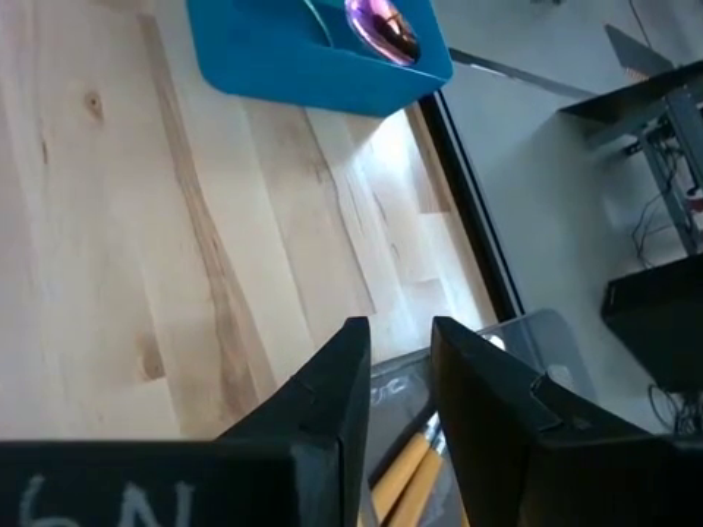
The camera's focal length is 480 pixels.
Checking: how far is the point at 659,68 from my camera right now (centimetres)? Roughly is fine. 405 cm
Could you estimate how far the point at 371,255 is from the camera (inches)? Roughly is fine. 14 in
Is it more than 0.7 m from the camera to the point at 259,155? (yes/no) No
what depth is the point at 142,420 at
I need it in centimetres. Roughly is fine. 23 cm
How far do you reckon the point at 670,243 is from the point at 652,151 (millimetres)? 589 mm
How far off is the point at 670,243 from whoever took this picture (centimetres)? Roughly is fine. 283 cm
